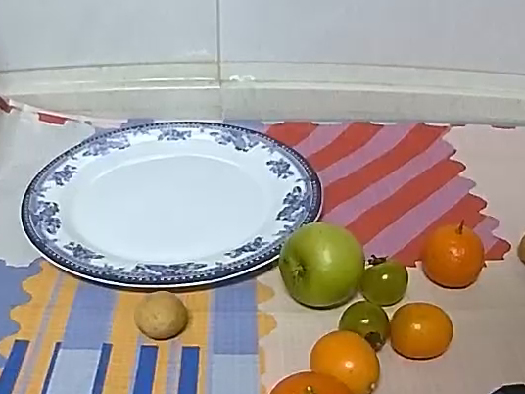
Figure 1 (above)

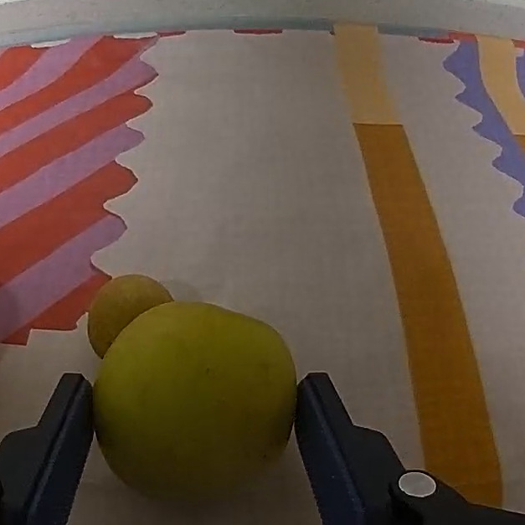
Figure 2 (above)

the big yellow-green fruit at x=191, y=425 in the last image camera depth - 4.0 inches
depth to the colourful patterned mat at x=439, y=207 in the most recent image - 7.5 inches
